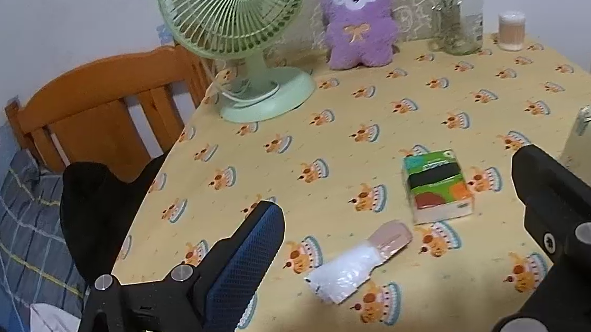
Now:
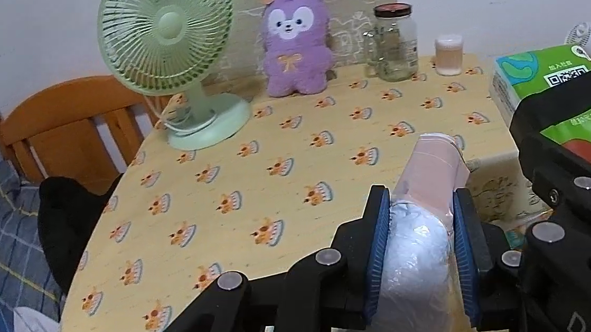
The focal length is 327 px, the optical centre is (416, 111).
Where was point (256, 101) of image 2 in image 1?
[318, 74]
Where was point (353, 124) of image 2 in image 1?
[432, 93]
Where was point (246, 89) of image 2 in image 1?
[304, 63]
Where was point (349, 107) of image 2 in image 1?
[423, 77]
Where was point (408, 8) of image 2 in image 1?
out of view
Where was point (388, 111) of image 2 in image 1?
[464, 81]
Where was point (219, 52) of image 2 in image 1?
[293, 12]
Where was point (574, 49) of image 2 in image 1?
moved
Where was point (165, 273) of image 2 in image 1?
hidden
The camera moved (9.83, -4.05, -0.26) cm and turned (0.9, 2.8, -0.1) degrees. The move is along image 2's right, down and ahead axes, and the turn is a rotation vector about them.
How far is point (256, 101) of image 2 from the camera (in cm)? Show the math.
Same point in image 1: (318, 74)
Lens distortion: too large to triangulate
Depth by eye ≈ 58.0 cm
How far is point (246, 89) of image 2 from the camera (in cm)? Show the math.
Same point in image 1: (304, 63)
Lens distortion: too large to triangulate
Depth by eye ≈ 61.5 cm
